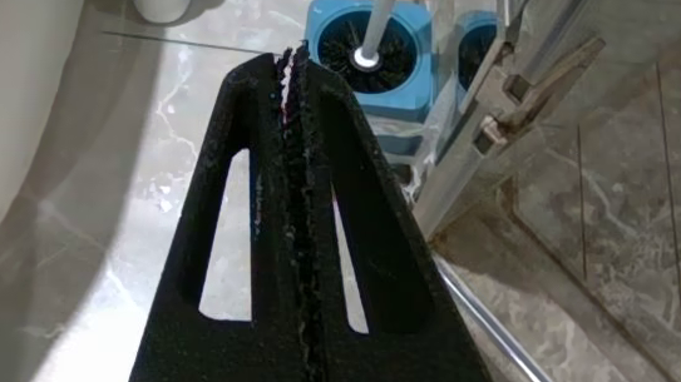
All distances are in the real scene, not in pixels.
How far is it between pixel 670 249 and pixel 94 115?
47.4 centimetres

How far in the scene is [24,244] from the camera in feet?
2.06

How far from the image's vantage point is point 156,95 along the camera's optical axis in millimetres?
693

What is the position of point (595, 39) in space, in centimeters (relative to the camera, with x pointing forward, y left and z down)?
(37.4, -10.7, -6.7)

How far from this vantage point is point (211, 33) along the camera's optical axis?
28.54 inches

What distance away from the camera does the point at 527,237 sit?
0.67 meters

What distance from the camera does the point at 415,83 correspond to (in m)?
0.56

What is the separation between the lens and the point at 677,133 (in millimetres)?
729

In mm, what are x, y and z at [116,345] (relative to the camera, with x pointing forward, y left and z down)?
(613, 173, 117)

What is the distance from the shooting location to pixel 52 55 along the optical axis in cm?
67.9

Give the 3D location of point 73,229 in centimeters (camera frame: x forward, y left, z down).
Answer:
(63.9, 21.8, 3.2)

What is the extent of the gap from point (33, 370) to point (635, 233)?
0.48 meters

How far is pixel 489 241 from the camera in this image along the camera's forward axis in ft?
2.12

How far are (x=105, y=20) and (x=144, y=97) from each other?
8.8 cm

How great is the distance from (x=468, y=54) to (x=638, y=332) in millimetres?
289

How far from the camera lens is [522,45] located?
1.267ft
